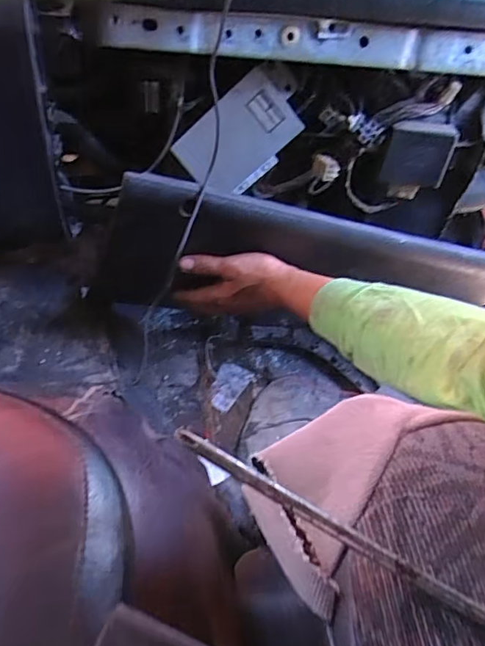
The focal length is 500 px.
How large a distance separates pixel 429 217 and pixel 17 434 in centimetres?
56.7

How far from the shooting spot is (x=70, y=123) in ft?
1.928

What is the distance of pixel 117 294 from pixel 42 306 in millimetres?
112

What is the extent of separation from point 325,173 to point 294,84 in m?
0.113

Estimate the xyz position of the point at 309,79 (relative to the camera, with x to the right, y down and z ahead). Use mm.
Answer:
(72, -272, 568)

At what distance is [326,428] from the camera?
9.81 inches

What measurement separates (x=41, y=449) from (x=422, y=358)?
28.3 cm

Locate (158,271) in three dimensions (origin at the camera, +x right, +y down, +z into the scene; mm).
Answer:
(-129, -78, 744)

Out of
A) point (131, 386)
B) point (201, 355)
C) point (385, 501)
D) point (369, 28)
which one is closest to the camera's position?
point (385, 501)

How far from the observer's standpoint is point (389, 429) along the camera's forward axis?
0.251 meters

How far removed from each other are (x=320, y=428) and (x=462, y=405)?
5.18 inches

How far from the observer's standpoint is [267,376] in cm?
80.9

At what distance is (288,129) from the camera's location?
567mm

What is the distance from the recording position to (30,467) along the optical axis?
19.3cm

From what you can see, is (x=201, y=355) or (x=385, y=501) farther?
(x=201, y=355)

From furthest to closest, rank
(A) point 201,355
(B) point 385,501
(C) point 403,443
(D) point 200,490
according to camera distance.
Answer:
(A) point 201,355
(D) point 200,490
(C) point 403,443
(B) point 385,501

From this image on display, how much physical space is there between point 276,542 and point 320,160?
451 millimetres

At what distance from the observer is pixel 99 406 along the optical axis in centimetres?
36.5

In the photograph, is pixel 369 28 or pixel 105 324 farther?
pixel 105 324

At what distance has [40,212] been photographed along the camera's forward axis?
0.571 meters

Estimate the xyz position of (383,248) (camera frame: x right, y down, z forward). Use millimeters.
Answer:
(162, -87, 599)

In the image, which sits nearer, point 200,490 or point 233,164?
point 200,490

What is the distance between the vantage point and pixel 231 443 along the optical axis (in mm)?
710
